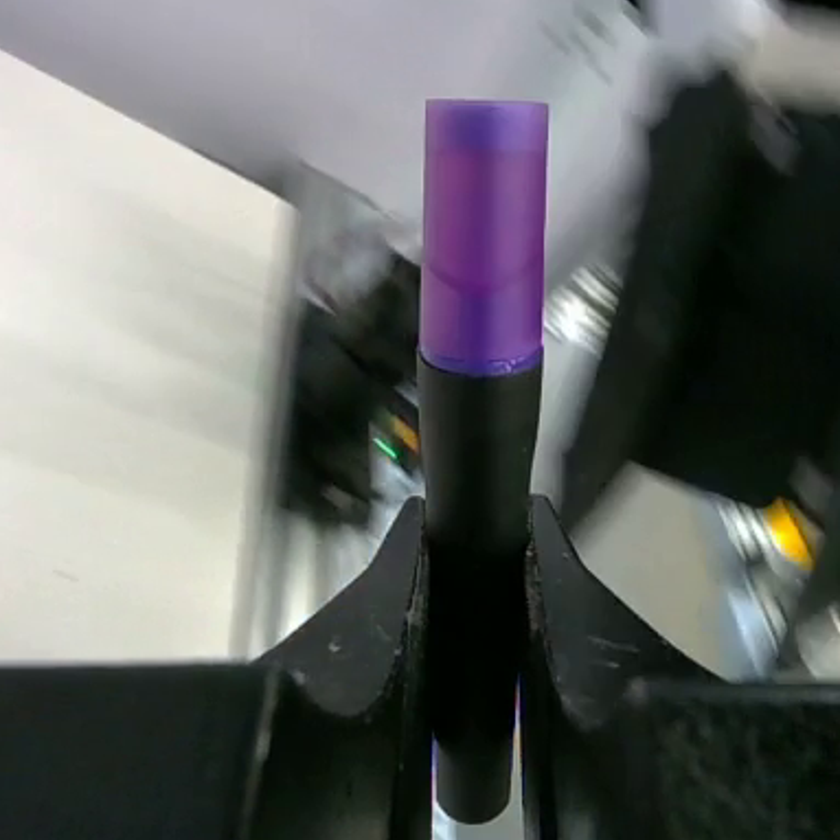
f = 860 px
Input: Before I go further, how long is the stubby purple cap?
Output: 3.1 cm
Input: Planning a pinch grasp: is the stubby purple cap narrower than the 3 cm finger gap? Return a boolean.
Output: True
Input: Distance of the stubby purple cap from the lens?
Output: 9.6 cm
